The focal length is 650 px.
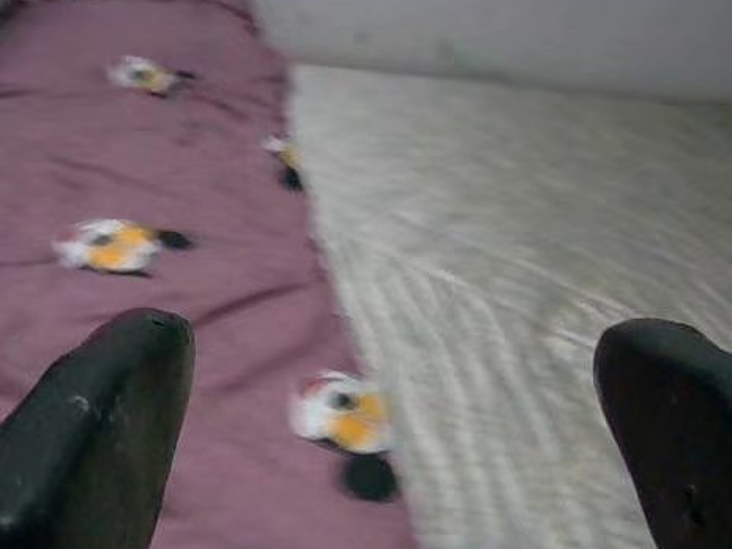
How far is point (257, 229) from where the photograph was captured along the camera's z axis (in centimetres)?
72.6

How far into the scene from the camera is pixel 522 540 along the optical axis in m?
0.468

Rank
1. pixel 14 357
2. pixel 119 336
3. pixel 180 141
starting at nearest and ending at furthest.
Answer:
1. pixel 119 336
2. pixel 14 357
3. pixel 180 141

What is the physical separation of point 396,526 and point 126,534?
1.310 ft

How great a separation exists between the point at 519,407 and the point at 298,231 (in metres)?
0.316

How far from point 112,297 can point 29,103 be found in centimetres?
44.6

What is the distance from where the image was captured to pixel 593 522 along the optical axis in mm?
489

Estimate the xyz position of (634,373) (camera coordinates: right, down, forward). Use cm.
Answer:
(3.8, 1.4, 8.9)

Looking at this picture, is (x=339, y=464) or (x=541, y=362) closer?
(x=339, y=464)

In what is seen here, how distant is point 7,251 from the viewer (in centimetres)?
62.5

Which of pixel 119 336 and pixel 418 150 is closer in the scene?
pixel 119 336

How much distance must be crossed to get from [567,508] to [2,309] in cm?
50.3

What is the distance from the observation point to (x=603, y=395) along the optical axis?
0.102 metres

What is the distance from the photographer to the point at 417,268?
74.7cm

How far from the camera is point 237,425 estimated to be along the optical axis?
48.5cm

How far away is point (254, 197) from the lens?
0.776 m

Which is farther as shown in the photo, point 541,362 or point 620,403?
point 541,362

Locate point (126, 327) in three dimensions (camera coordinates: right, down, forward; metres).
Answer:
(-0.033, 0.007, 0.088)

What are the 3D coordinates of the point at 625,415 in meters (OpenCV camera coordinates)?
(0.038, 0.021, 0.093)

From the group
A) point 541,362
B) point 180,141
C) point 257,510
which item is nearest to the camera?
point 257,510

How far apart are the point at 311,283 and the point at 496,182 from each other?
1.449 feet

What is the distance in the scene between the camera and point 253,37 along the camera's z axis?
115.1 cm

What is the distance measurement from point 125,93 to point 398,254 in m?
0.493
